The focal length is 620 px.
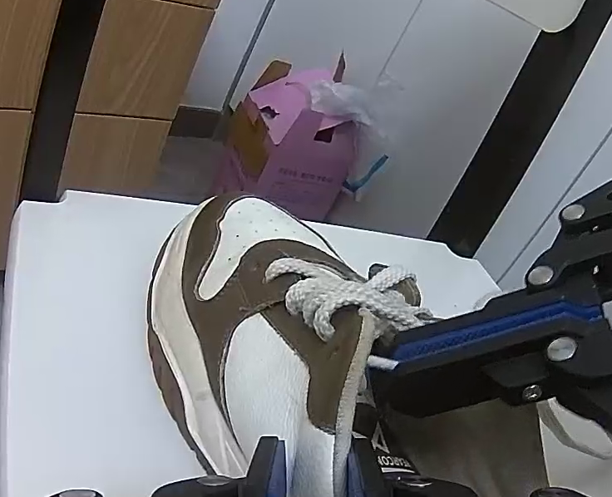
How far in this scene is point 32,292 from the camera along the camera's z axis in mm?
267

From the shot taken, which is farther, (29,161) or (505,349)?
(29,161)

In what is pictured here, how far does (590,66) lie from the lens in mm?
620

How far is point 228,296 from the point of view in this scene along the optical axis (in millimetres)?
228

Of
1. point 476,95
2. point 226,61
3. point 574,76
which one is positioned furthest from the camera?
point 226,61

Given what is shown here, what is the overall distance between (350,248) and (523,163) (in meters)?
0.151

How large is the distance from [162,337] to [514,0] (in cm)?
30.0

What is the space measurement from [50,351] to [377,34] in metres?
0.787

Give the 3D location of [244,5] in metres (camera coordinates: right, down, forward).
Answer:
(-0.116, -0.465, 1.123)

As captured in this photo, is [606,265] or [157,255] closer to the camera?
[606,265]

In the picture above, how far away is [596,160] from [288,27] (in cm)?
65.9

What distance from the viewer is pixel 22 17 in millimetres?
528

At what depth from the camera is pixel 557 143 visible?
2.170 ft

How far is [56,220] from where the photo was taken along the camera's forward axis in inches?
12.36

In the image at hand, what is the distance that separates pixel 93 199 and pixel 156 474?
0.178m

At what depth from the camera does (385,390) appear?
16.6 centimetres

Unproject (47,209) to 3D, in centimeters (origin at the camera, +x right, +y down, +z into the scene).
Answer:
(-13.9, -2.3, 31.7)

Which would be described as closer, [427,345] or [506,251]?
[427,345]

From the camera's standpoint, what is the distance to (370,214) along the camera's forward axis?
0.915 metres

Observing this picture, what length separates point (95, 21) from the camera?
280mm

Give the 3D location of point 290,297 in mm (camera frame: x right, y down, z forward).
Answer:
(-5, 16, 203)

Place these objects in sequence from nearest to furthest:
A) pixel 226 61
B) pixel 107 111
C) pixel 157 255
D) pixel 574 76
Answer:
pixel 157 255 → pixel 574 76 → pixel 107 111 → pixel 226 61

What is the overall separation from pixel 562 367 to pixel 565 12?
1.094ft
